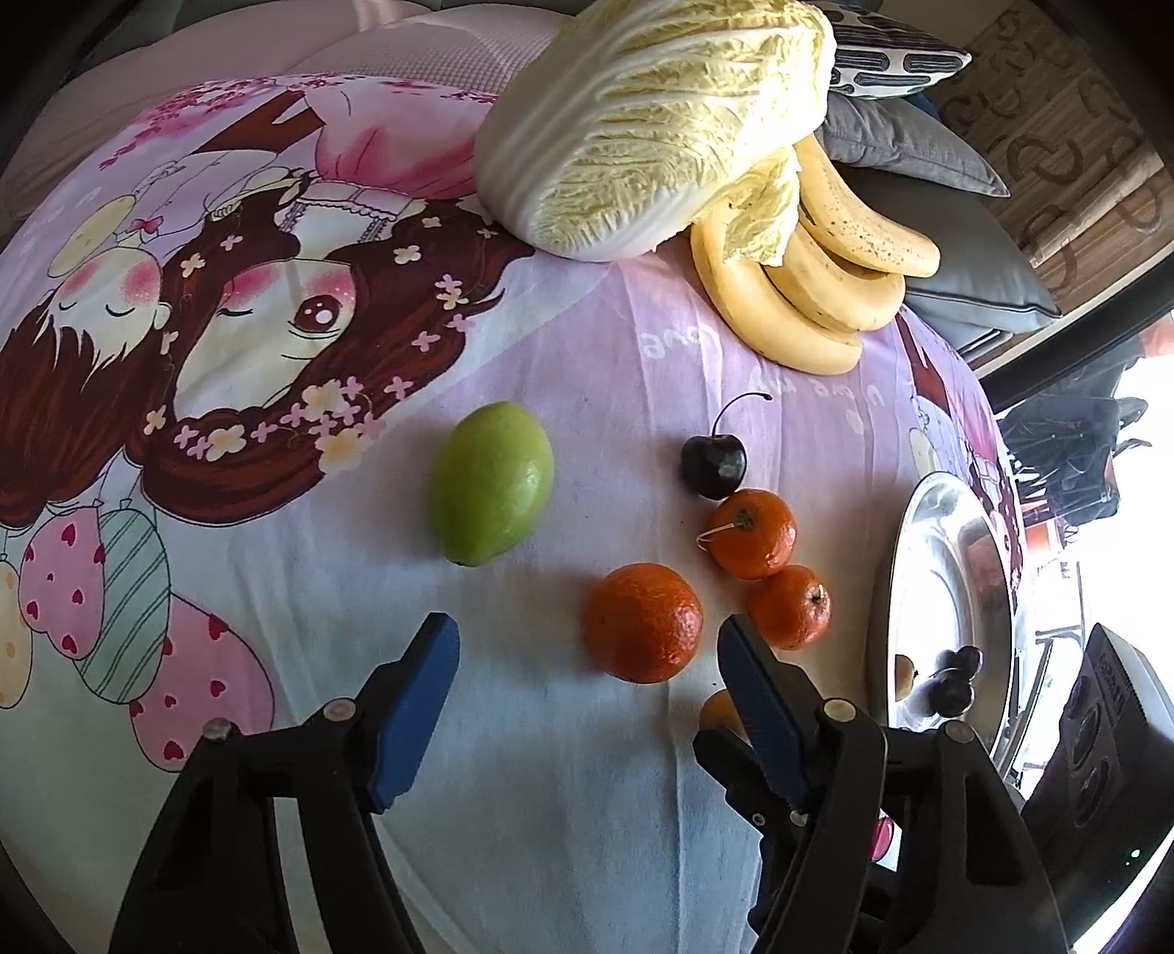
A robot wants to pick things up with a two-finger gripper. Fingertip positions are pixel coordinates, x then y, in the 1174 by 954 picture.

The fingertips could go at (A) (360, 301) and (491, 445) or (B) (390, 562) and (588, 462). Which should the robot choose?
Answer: B

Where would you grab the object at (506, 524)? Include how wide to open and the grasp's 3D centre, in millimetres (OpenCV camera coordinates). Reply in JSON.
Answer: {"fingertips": [[409, 453], [564, 535]], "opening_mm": 60, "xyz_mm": [-33, -3, 147]}

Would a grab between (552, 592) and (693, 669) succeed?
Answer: Yes

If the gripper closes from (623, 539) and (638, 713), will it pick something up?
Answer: Yes

